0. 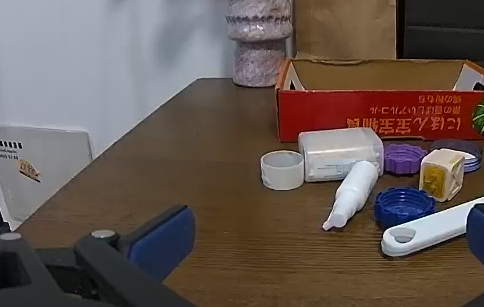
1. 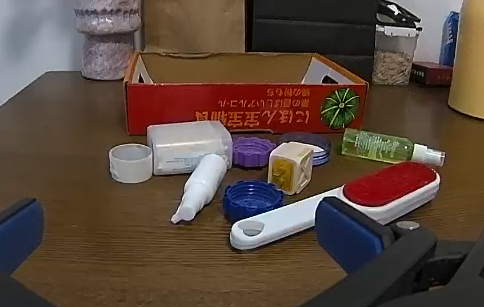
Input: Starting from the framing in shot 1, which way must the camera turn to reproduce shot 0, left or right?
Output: Left.
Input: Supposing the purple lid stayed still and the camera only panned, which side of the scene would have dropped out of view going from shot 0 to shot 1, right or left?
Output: Left.
